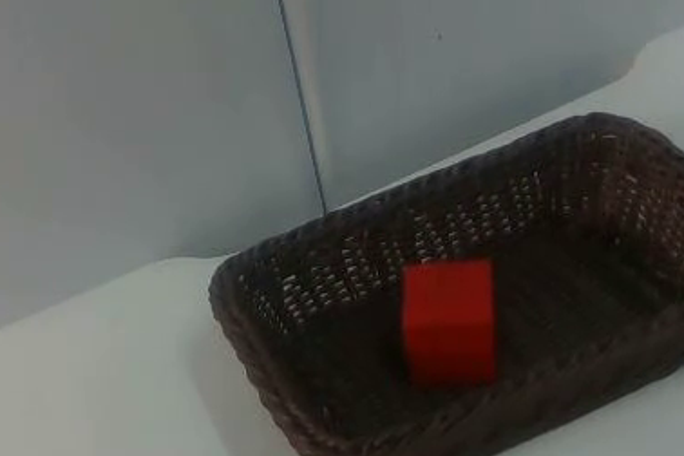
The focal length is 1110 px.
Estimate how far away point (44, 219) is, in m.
0.73
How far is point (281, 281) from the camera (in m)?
0.67
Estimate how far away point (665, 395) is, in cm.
62.5
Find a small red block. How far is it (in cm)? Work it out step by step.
Position in the image: (449, 317)
Edge pixels: (445, 263), (451, 384)
Apparent size = √((451 − 445)² + (384 − 263)²) = 121 px
True size ≈ 6.8 cm
Depth = focal length × true size / apparent size = 1110 × 6.8 / 121 = 62.4 cm
